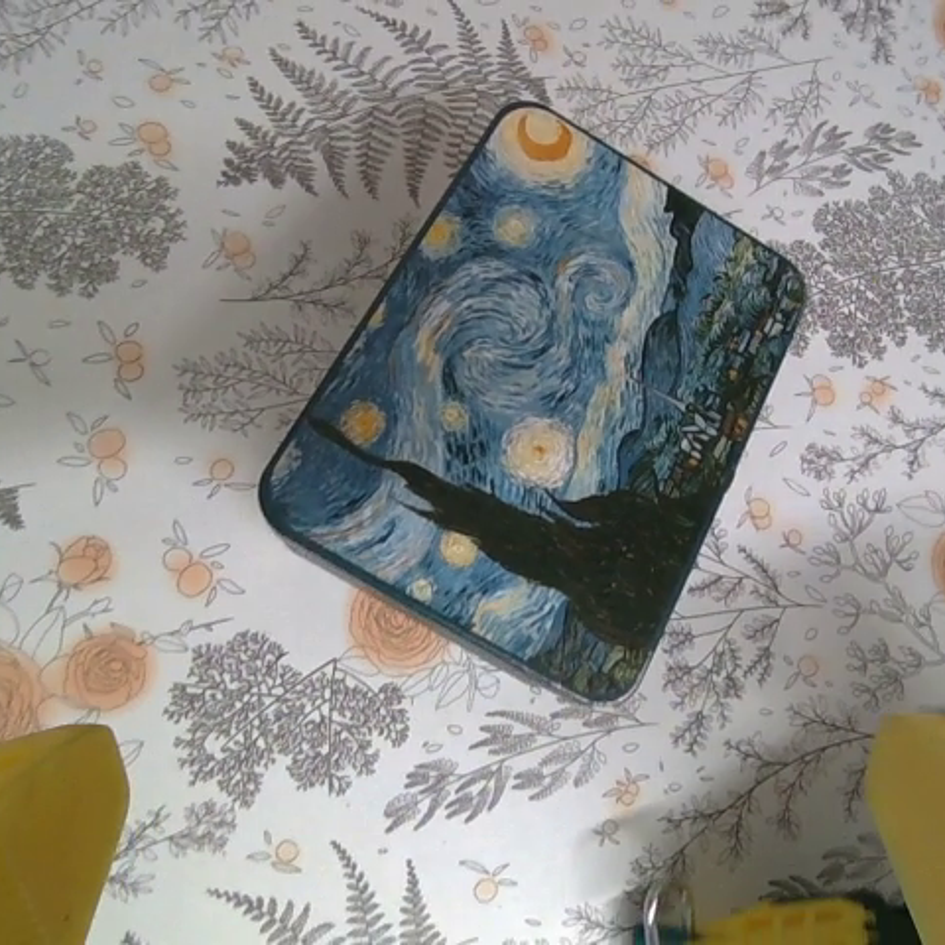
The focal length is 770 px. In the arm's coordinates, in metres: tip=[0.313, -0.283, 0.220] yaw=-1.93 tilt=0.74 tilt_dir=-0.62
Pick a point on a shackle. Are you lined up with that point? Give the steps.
Shackle: pixel (666, 912)
Spot straight below the gripper: (372, 701)
Gap right in the image ~ 0.112 m
Gap up in the image ~ -0.080 m
Image right, in the arm's axes = (cos(yaw), sin(yaw)) = (cos(-1.93), sin(-1.93)) = (-0.352, -0.936)
Image up, in the arm's axes = (-sin(yaw), cos(yaw)) = (0.936, -0.352)
Move = gap right * image right + gap up * image up = 0.112 * (-0.352, -0.936) + (-0.080) * (0.936, -0.352) = (-0.114, -0.077) m
Goal = tip + move = (0.313, -0.283) + (-0.114, -0.077) = (0.199, -0.360) m
Distance to move = sqrt((-0.114)**2 + (-0.077)**2) = 0.138 m
Lined up (within 0.02 m)? 0.138 >= 0.02, so no
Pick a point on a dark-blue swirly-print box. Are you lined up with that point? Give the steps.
Dark-blue swirly-print box: pixel (538, 404)
Spot straight below the gripper: (372, 701)
Gap right in the image ~ 0.044 m
Gap up in the image ~ 0.091 m
Image right, in the arm's axes = (cos(yaw), sin(yaw)) = (cos(-1.93), sin(-1.93)) = (-0.352, -0.936)
Image up, in the arm's axes = (-sin(yaw), cos(yaw)) = (0.936, -0.352)
Move = gap right * image right + gap up * image up = 0.044 * (-0.352, -0.936) + 0.091 * (0.936, -0.352) = (0.070, -0.073) m
Goal = tip + move = (0.313, -0.283) + (0.070, -0.073) = (0.383, -0.356) m
Distance to move = sqrt(0.070**2 + (-0.073)**2) = 0.101 m
Lined up (within 0.02 m)? 0.101 >= 0.02, so no
